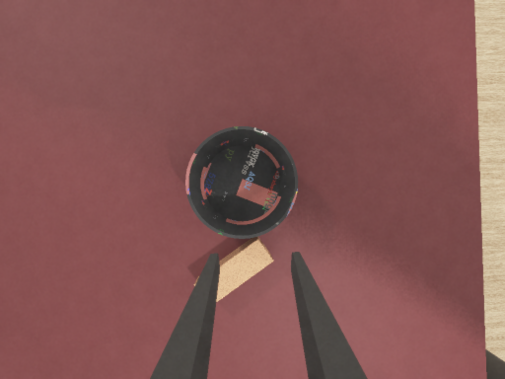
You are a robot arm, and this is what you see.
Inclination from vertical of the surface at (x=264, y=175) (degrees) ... 90°
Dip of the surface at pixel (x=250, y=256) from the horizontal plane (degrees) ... 0°
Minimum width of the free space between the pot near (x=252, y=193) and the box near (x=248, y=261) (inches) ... 0.5 inches
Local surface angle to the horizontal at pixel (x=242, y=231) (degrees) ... 85°
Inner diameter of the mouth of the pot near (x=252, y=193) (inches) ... 4.3 inches
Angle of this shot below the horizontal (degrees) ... 87°
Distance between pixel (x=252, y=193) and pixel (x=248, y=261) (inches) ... 3.3 inches
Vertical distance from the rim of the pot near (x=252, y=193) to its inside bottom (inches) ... 2.4 inches
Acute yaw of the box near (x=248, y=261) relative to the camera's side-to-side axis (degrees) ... 35°
